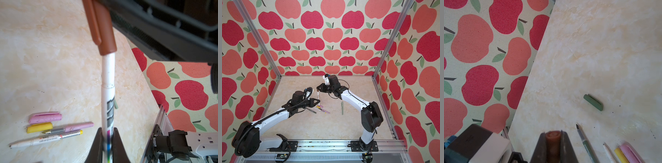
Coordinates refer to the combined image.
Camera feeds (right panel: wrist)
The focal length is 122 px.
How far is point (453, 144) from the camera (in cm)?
10.5
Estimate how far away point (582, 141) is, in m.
0.32
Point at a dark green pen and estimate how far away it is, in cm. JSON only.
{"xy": [591, 155], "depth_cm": 28.3}
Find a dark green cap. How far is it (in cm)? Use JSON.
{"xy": [593, 102], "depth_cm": 31.3}
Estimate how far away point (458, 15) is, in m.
0.47
